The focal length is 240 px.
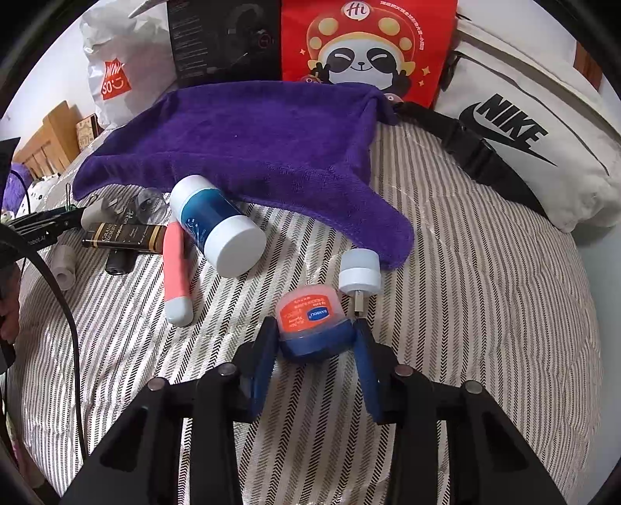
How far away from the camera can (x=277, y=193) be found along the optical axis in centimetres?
15.7

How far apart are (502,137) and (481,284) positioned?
0.21 metres

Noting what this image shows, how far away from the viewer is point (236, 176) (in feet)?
0.50

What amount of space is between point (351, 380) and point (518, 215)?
253 mm

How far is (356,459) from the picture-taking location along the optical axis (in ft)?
0.29

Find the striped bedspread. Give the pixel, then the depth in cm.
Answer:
(484, 310), 13.3 cm

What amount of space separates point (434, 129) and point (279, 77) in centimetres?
24.7

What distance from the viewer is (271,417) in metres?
0.10

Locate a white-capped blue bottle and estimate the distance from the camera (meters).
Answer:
[217, 229], 0.119 meters

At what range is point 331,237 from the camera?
0.522 ft

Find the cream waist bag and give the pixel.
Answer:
(523, 128)

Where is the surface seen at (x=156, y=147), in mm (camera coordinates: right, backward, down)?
(-202, -227, -147)

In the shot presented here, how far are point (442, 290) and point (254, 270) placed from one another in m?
0.12

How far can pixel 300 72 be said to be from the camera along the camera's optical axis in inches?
10.33

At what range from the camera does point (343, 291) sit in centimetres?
12.9

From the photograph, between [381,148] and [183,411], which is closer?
[183,411]

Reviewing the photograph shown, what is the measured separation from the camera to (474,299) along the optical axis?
13.8 cm

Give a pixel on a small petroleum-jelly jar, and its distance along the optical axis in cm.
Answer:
[310, 326], 10.7 cm

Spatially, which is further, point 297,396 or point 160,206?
point 160,206

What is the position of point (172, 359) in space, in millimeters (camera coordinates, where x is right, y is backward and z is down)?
(-82, -112, 55)

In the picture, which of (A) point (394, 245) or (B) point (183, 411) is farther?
(A) point (394, 245)
